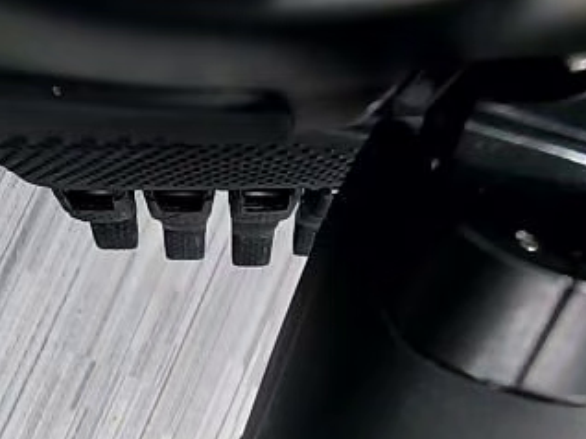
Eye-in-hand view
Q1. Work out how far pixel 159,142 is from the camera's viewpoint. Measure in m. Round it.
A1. ~0.08 m

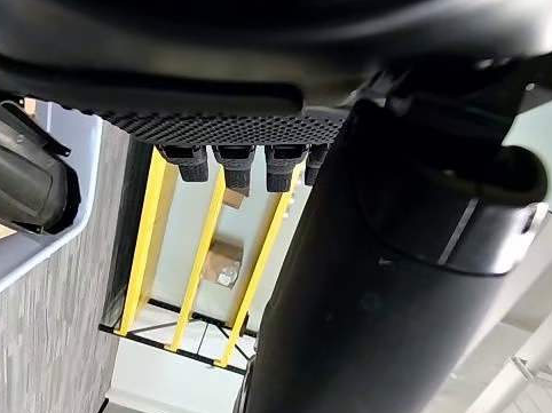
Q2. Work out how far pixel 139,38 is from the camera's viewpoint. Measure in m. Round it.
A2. ~0.06 m

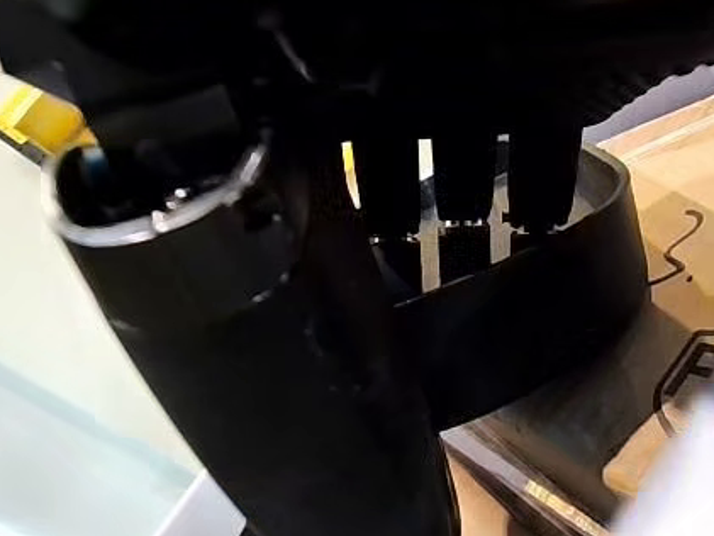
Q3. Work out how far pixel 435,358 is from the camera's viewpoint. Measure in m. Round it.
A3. ~0.09 m

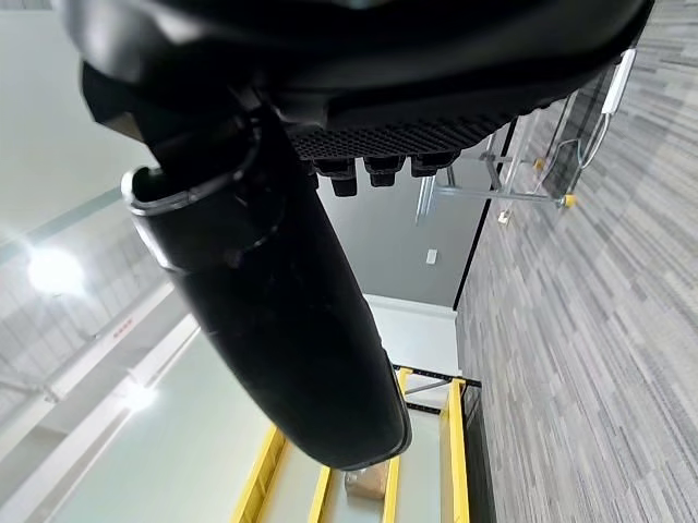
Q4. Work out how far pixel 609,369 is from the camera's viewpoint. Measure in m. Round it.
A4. ~1.02 m

